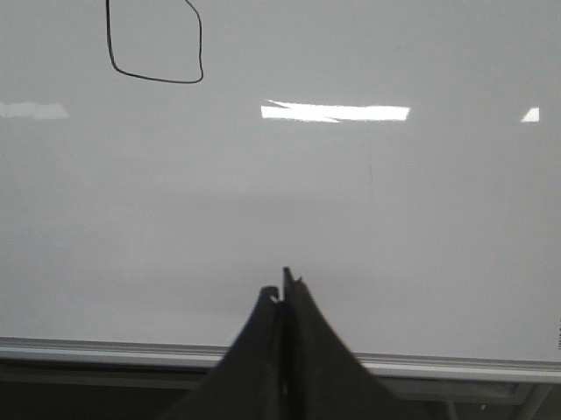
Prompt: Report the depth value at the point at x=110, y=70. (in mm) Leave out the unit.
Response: 337

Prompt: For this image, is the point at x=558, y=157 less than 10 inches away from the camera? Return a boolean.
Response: false

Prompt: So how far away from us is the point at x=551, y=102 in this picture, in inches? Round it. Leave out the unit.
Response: 13

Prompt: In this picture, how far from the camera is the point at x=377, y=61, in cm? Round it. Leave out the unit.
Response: 33

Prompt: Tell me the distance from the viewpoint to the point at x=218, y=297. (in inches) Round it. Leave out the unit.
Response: 14

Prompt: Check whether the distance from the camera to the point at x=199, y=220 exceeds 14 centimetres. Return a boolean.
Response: true

